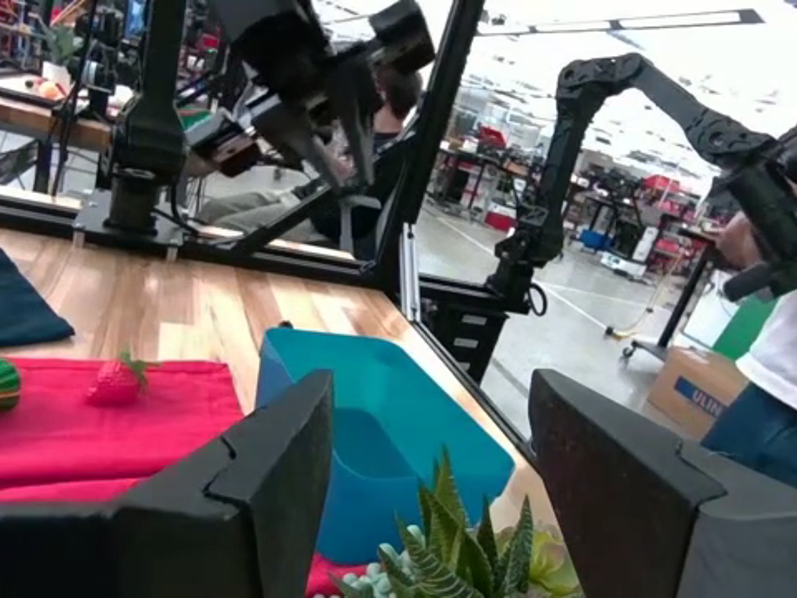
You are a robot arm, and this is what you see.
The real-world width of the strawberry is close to three centimetres.
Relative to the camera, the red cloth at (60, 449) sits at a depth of thirty-three centimetres.
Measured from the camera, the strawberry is thirty-nine centimetres away.
